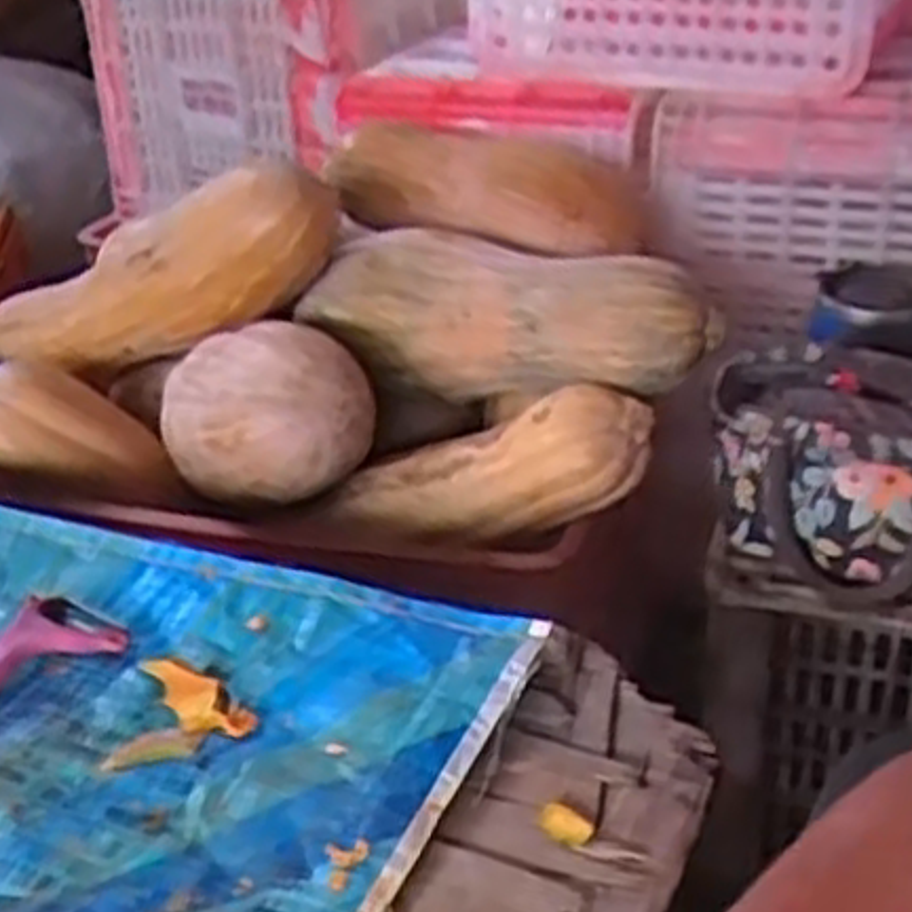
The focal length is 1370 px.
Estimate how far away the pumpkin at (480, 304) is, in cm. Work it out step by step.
Edges: (299, 298), (712, 350)
Physical size: about 30.7 cm
Apparent size = sqrt((712 - 299)^2 + (350 - 298)^2) = 416 px
Distance = focal length * physical size / apparent size = 1370 * 30.7 / 416 = 101.1 cm
